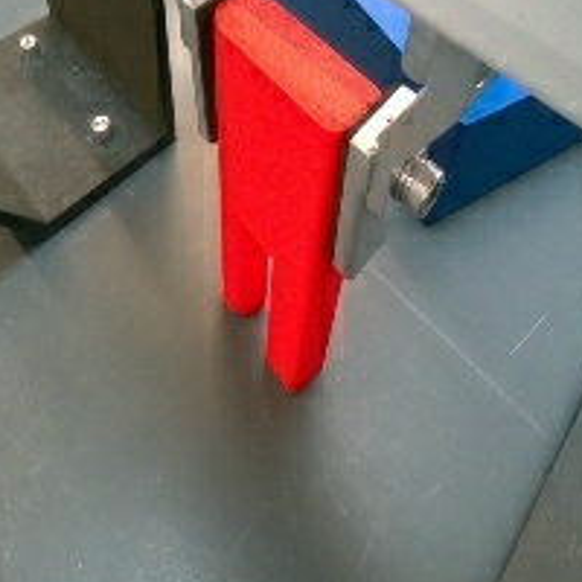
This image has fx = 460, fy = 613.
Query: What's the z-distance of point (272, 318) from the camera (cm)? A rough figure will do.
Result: 17
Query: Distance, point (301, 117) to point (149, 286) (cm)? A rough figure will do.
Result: 11
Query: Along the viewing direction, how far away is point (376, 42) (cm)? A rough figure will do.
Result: 23
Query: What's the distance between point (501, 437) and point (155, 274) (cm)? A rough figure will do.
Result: 15
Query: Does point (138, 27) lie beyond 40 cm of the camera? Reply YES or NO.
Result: NO.
